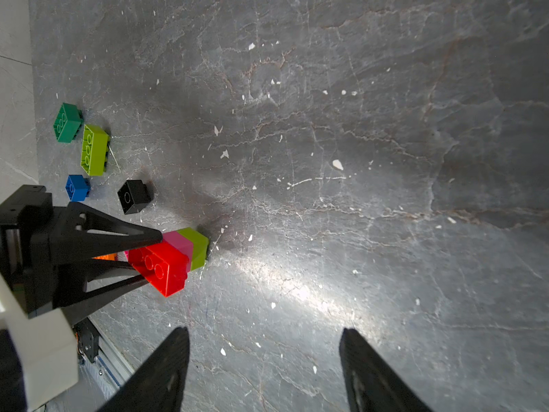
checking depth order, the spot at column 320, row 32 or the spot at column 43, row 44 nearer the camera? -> The spot at column 320, row 32, by the look of it.
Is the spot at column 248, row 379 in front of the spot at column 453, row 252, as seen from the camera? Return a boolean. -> false
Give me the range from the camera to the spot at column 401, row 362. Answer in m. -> About 0.164m from the camera.
